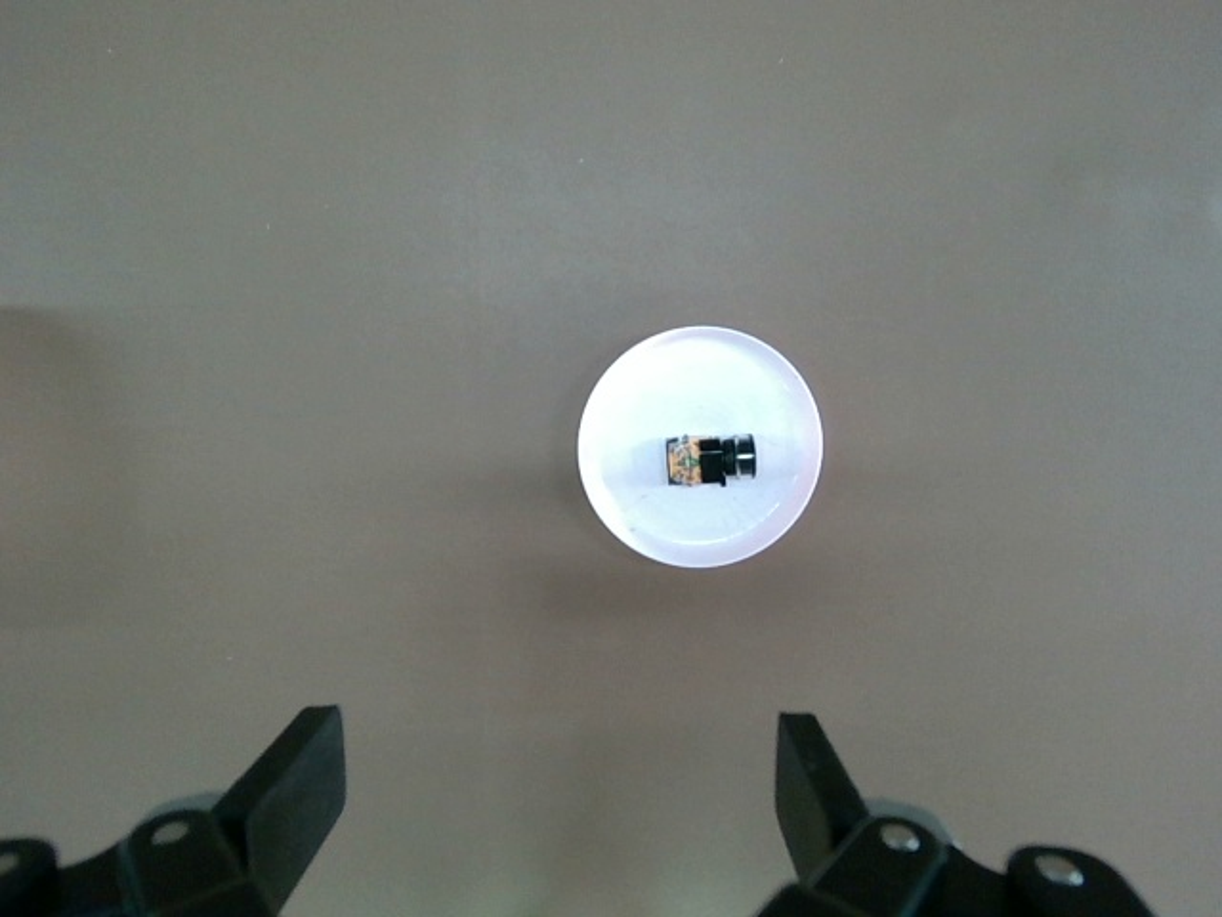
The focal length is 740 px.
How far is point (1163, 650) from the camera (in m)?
0.599
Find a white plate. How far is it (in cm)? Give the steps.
Position in the image: (690, 381)
Edges: (579, 447), (821, 447)
Size in the image = 821 - 579 = 242 px
Real size ≈ 18.4 cm
Distance from the camera = focal length × real size / size in the image = 740 × 18.4 / 242 = 56.3 cm
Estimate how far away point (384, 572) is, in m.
0.596
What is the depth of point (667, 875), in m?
0.638
